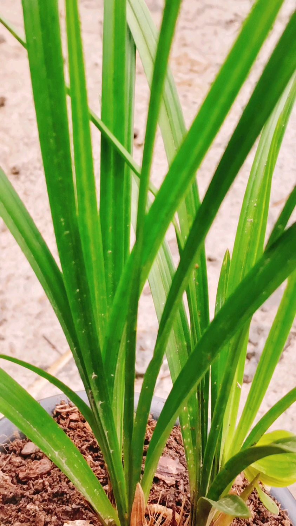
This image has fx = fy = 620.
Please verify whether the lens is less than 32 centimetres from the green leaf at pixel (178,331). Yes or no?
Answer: No
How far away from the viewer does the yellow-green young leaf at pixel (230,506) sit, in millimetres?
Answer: ~369 millimetres
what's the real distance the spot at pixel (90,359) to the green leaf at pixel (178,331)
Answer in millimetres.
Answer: ~83 millimetres
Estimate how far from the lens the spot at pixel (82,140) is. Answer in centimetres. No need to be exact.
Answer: ~35 centimetres
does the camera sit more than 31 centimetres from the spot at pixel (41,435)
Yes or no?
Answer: Yes
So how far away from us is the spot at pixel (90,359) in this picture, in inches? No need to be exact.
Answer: ~15 inches
